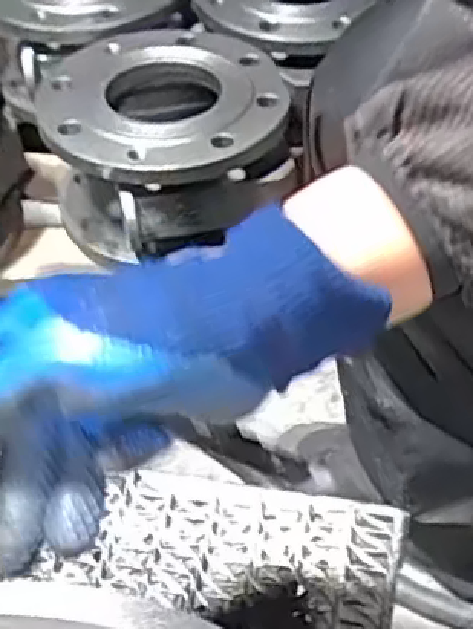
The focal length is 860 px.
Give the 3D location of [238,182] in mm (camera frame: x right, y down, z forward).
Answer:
(2, -110, 743)

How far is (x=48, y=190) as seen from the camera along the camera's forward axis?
36.10 inches

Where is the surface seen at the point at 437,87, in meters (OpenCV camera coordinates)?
(0.068, -0.077, 0.298)

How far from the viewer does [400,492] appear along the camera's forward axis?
1.923 feet

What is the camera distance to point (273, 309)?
290 mm

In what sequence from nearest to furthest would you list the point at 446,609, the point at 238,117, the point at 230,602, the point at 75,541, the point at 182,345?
the point at 182,345, the point at 75,541, the point at 230,602, the point at 446,609, the point at 238,117

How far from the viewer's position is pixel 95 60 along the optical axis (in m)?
0.806

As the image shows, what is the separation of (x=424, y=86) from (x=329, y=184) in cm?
4.6

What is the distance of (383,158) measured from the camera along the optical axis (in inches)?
12.05

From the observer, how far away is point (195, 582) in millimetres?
499

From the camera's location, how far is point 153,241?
76.1cm

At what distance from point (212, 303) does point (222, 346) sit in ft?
0.048

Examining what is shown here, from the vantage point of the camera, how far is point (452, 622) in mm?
670

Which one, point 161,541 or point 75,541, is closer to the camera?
point 75,541

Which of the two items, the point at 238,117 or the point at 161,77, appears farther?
the point at 161,77

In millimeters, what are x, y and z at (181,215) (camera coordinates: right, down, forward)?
(-46, -83, 748)

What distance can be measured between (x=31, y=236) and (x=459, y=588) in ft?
1.618

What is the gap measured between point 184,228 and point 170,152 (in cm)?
7.7

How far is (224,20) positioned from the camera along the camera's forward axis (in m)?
0.881

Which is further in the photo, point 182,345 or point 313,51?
point 313,51

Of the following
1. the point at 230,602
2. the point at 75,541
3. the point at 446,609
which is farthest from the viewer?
the point at 446,609

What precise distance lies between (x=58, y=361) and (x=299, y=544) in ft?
0.892
